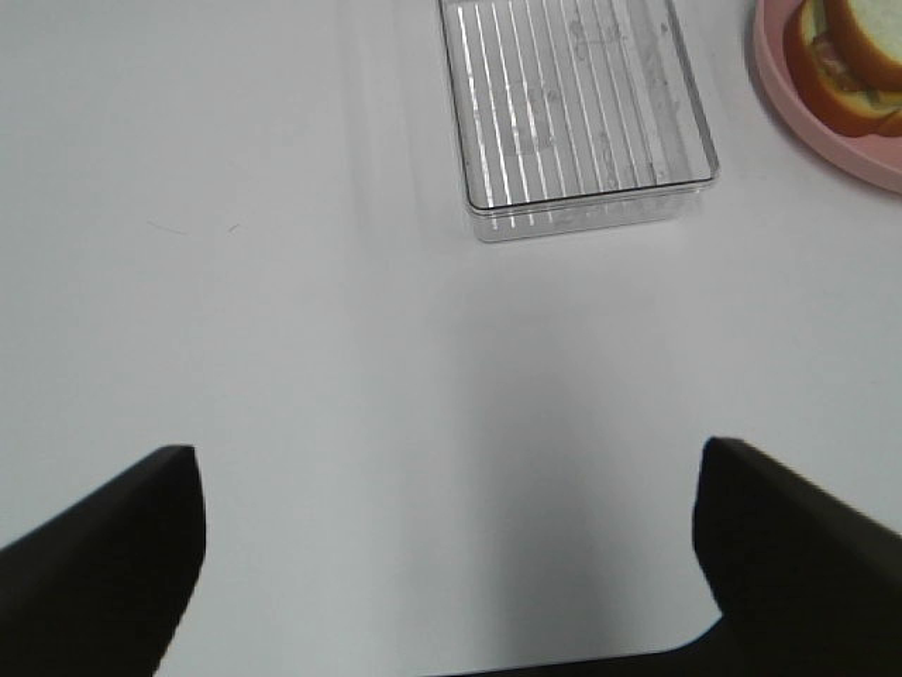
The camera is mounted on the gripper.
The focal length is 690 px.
the slice at <866, 27> approach depth from the gripper tips: 12 inches
the slice at <866, 27> left or right of hand: Right
TCP to the bread at <853, 109> along tool axis: 12 inches
gripper move toward the plate at <871, 158>: Right 9 inches, up 1 inch and forward 11 inches
TCP line-up move for the bread at <853, 109>: Right 9 inches and up 1 inch
the slice at <866, 27> above/below tool axis (wrist cam): Up 3 inches
